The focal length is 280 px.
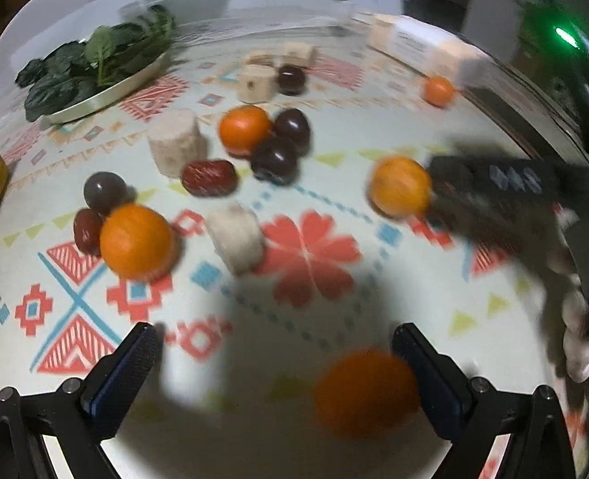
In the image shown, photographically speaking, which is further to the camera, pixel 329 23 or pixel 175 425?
pixel 329 23

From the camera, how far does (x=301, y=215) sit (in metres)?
0.147

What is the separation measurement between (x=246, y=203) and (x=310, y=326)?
2.90 inches

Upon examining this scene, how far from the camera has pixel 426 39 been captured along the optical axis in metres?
0.231

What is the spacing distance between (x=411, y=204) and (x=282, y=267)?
0.072m

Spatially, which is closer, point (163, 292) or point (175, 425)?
point (175, 425)

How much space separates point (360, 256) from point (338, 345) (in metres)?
0.046

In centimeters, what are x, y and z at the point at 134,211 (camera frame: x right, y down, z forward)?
(-6.9, -1.2, 10.5)

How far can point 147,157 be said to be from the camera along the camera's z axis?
0.549 feet

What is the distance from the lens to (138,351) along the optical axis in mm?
84

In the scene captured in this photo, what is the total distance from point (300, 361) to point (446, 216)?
122 millimetres

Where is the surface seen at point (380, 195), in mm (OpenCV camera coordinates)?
(44, -23, 136)

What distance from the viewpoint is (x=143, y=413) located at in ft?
0.289

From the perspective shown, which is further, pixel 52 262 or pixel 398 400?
pixel 52 262

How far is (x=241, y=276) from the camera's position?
0.126 m

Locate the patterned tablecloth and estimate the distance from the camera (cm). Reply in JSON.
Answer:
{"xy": [311, 254], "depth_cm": 13.5}

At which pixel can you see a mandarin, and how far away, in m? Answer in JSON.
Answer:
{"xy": [367, 392], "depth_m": 0.078}

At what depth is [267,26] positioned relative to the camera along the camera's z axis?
0.299 meters

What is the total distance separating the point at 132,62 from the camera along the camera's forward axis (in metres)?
0.192
